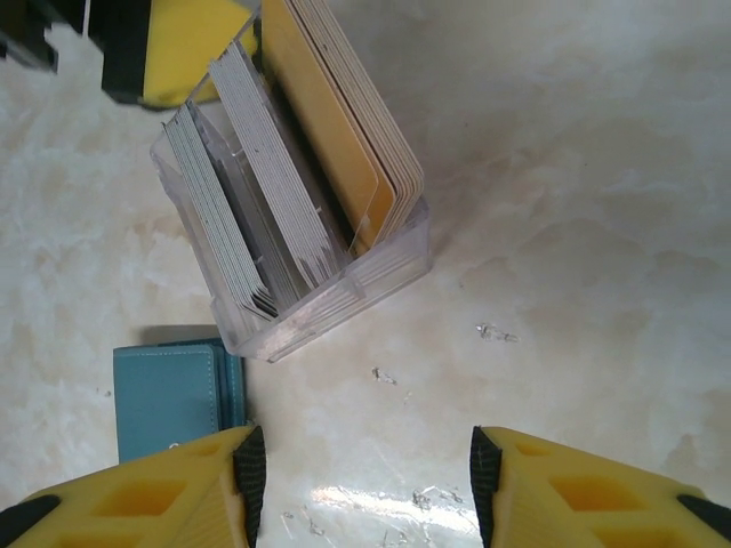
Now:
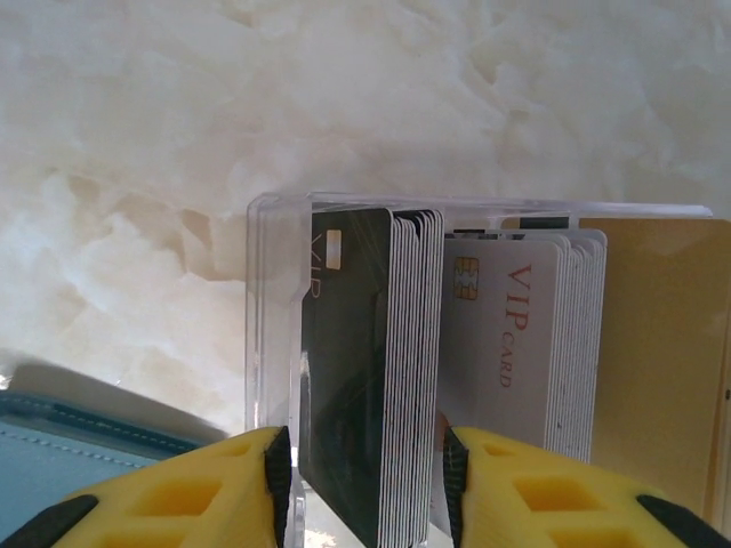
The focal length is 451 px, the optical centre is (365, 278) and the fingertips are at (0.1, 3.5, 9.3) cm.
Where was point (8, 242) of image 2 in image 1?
[123, 273]
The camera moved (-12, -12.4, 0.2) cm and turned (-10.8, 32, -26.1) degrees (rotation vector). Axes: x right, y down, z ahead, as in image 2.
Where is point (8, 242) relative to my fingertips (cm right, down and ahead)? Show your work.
In image 1: (123, 273)
Lens distortion: small
With the camera's turn undone = (123, 273) rotated by (10.8, -32, 26.1) degrees = (-359, -139)
Shift in y = -139 - 242 = -381 px
Pixels from centre = -139 - 278 = -417 px
Depth = (focal length · move down - pixels from centre · move ahead) / shift = (451 · (-12.4) - (-417) · 0.2) / (-381) = (-5592.4 - (-83.4)) / (-381) = -5509 / (-381) = 14.5 cm
Right of the camera ≈ -11.7 cm
Down from the camera ≈ -1.2 cm
From the fingertips = (right, down, depth) - fingertips = (-11.7, -1.2, 14.5) - (0.1, 3.5, 9.3) = (-11.8, -4.7, 5.2) cm
Between the fingers? no
